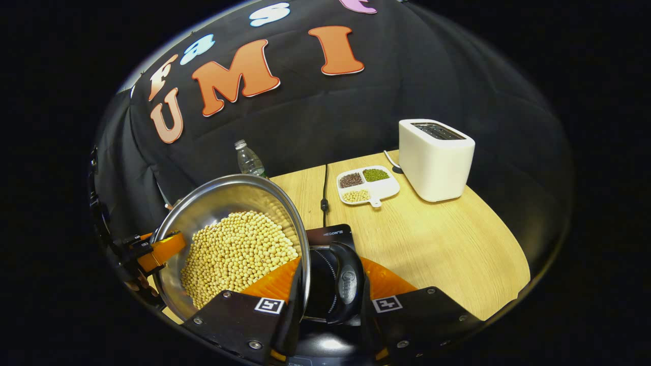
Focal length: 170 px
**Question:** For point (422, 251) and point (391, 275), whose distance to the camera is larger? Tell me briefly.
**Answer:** Of the two, point (422, 251) and point (391, 275), the farther is point (422, 251).

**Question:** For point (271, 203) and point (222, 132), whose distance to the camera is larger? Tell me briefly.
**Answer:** Of the two, point (271, 203) and point (222, 132), the farther is point (222, 132).

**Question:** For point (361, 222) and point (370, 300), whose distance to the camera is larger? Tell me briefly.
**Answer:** Of the two, point (361, 222) and point (370, 300), the farther is point (361, 222).

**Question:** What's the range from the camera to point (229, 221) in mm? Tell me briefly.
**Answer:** The camera sees point (229, 221) at a depth of 217 mm.

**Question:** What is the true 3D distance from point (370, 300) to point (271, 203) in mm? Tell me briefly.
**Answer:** From point (370, 300) to point (271, 203) it is 158 mm.

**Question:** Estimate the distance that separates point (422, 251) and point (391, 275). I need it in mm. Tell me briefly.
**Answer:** Straight-line distance, point (422, 251) to point (391, 275): 180 mm.

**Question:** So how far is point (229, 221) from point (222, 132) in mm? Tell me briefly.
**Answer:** The direct distance between point (229, 221) and point (222, 132) works out to 550 mm.

